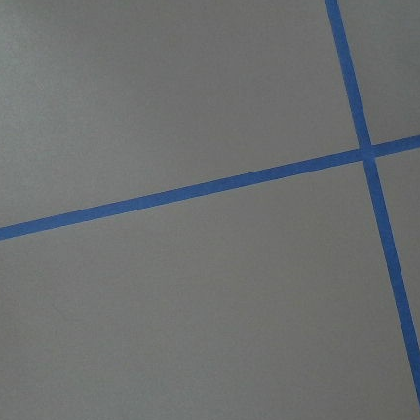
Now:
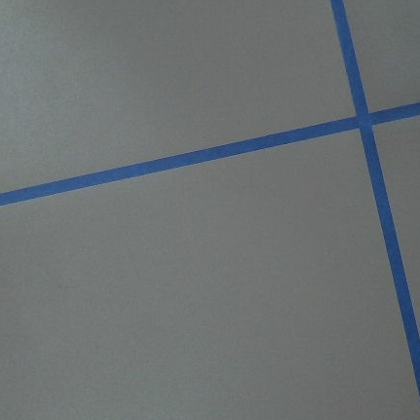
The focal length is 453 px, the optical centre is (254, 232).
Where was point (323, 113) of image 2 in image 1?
[327, 145]
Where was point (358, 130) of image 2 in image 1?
[361, 162]
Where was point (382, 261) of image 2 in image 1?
[387, 292]
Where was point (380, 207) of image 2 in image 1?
[384, 238]
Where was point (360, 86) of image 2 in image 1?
[363, 118]
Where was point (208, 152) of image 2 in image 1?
[213, 184]
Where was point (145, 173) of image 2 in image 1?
[151, 206]
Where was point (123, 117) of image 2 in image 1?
[129, 150]
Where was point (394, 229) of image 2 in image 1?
[398, 260]
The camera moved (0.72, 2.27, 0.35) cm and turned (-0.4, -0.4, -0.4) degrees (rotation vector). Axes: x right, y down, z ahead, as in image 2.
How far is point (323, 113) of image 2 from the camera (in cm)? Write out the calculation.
Match in image 1: (327, 145)
Lens distortion: small
Without the rotation = (327, 145) rotated by (0.4, 0.4, 0.4) degrees = (331, 142)
Shift in y = 142 - 113 = 29 px
Pixels from centre = 142 - 232 = -90 px
Depth = (focal length * move down - pixels from centre * move ahead) / shift = (453 * 2.27 - (-90) * 0.35) / 29 = (1028.31 - (-31.5)) / 29 = 1059.81 / 29 = 36.5 cm
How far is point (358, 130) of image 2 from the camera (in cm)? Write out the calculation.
Match in image 1: (361, 162)
Lens distortion: small
Without the rotation = (361, 162) rotated by (0.4, 0.4, 0.4) degrees = (365, 159)
Shift in y = 159 - 130 = 29 px
Pixels from centre = 159 - 232 = -73 px
Depth = (focal length * move down - pixels from centre * move ahead) / shift = (453 * 2.27 - (-73) * 0.35) / 29 = (1028.31 - (-25.55)) / 29 = 1053.86 / 29 = 36.3 cm
